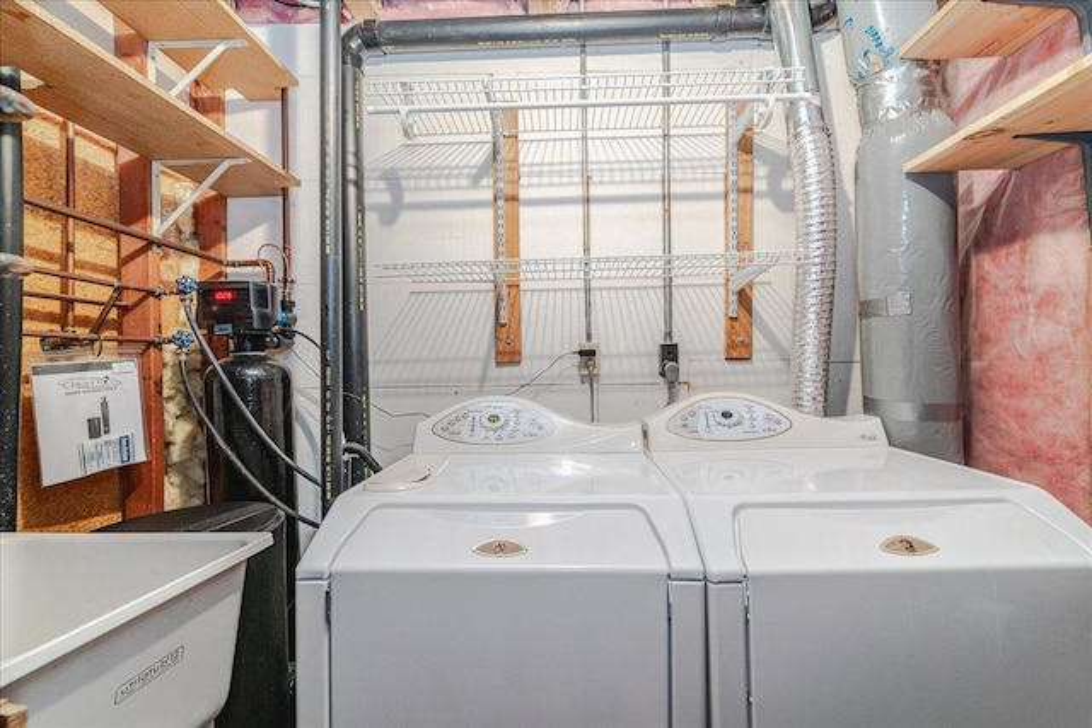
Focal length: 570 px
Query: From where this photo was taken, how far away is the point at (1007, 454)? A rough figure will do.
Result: 1370 mm.
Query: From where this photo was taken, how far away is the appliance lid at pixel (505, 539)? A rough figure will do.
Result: 930 mm.
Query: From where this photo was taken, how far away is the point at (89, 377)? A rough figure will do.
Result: 1233 mm.
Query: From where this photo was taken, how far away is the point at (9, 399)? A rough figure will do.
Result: 933 mm.
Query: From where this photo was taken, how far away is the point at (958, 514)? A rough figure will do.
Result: 945 mm.
